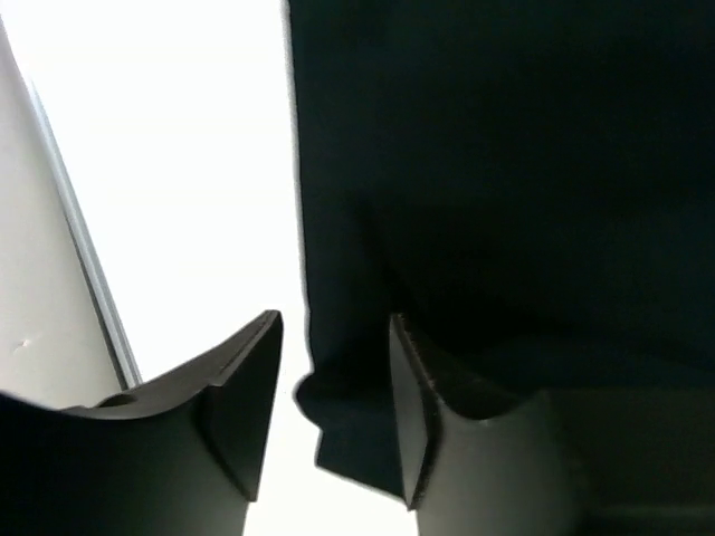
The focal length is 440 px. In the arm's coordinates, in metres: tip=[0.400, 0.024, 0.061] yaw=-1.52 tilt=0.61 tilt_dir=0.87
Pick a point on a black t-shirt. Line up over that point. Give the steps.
Black t-shirt: pixel (507, 156)
Where the gripper would land: (369, 284)
Offset right in the picture ~ 0.044 m
Offset up in the picture ~ 0.054 m
Picture right, in the arm's axes = (cos(yaw), sin(yaw)) = (cos(-1.52), sin(-1.52)) = (0.051, -0.999)
Picture up, in the arm's axes = (-sin(yaw), cos(yaw)) = (0.999, 0.051)
Move = offset right * picture right + offset up * picture up = 0.044 * (0.051, -0.999) + 0.054 * (0.999, 0.051) = (0.056, -0.041) m
Target = tip + move = (0.400, 0.024) + (0.056, -0.041) = (0.456, -0.017) m
Distance to move = sqrt(0.056**2 + (-0.041)**2) = 0.069 m
Lined up before the move (within 0.02 m)? 0.069 >= 0.02, so no
